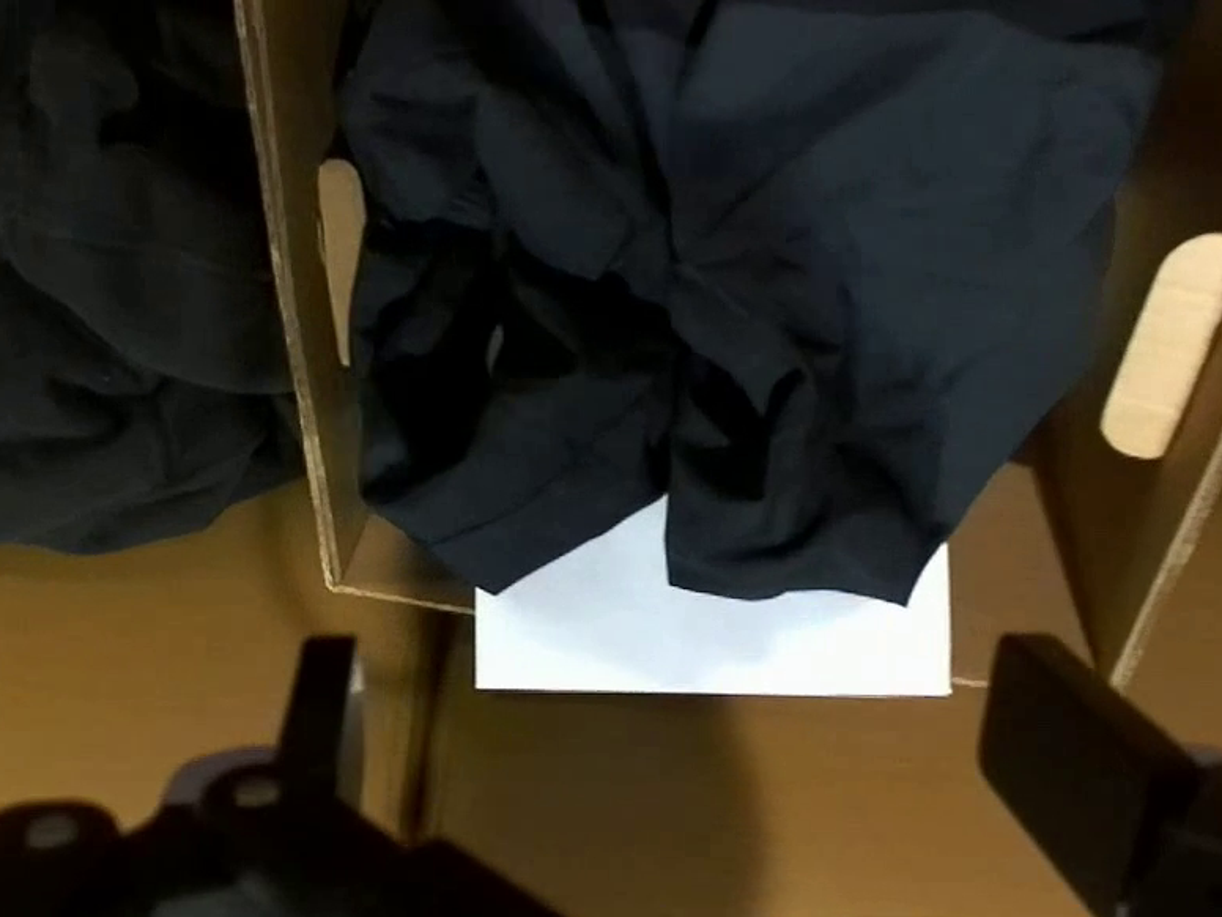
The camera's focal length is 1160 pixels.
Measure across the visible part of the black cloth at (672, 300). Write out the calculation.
Actual span: about 32.7 cm
Endpoints: (355, 300), (1096, 300)
Span in pixels = 1096 - 355 = 741 px
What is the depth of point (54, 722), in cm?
57.3
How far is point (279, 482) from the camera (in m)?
0.664
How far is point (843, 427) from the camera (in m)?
0.481
